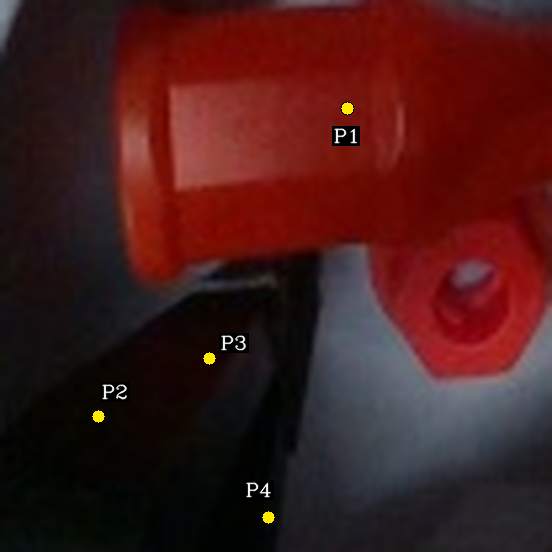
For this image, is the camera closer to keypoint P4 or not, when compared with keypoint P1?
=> No
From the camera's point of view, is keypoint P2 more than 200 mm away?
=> No
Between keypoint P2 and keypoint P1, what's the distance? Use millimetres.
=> Looks like 35 mm.
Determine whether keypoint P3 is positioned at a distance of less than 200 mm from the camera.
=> Yes
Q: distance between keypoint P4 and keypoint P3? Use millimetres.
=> ~27 mm
